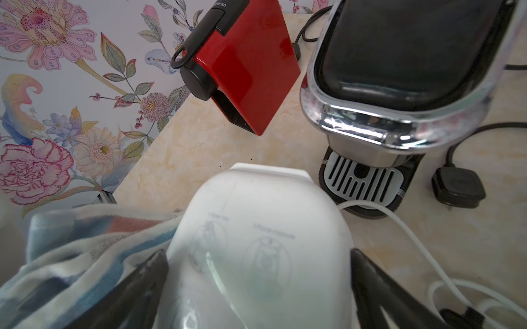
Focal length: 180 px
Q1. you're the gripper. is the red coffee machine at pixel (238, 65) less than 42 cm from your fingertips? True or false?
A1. True

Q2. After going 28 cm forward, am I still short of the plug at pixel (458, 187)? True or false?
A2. False

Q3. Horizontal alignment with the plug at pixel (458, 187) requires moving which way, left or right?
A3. Right

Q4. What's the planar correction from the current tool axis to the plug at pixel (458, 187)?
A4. Right by 24.2 cm / down by 4.2 cm

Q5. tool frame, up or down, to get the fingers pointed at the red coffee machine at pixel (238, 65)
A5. Up

